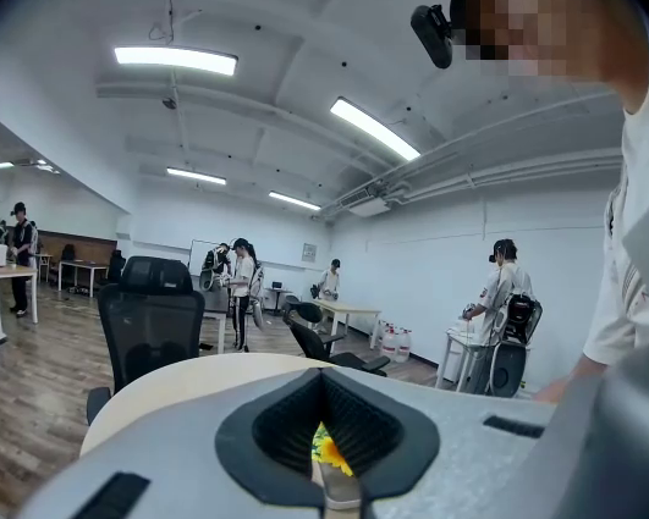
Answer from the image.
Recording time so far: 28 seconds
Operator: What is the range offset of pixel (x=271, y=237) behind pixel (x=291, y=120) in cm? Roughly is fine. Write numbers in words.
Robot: Two hundred eighty-six centimetres
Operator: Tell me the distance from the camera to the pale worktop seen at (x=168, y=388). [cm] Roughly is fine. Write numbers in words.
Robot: Thirty-nine centimetres
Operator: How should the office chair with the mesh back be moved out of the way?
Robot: Hold it by the backrest and push it gently, keeping clear of the people and tables.
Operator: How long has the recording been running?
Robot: 28 seconds
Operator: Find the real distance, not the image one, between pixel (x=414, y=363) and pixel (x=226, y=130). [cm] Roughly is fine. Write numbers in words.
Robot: Five hundred forty-nine centimetres
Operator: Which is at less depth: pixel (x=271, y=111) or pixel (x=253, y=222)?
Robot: Pixel (x=271, y=111)
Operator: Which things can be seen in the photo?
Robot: People, tables, office chairs, ceiling lights, pipes, a whiteboard, plastic bottles, a yellow flower and dark gripper jaws.
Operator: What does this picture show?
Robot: A wide-angle view from a gripper shows a bright white room where several people stand at tables, with office chairs and a wood-look floor.
